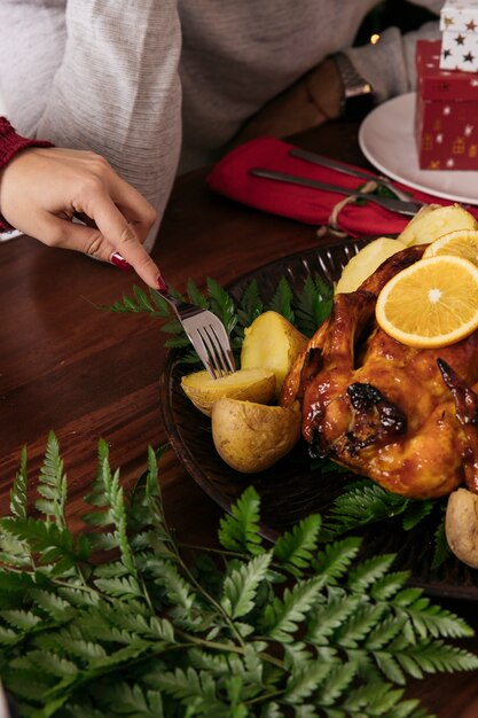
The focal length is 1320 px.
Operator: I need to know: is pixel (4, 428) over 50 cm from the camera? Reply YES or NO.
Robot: YES.
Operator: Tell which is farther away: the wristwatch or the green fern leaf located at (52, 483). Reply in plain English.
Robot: As for the wristwatch and the green fern leaf located at (52, 483), the farther away is the wristwatch.
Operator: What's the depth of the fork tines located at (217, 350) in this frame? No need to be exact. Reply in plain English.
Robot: The camera is separated from the fork tines located at (217, 350) by 99 cm.
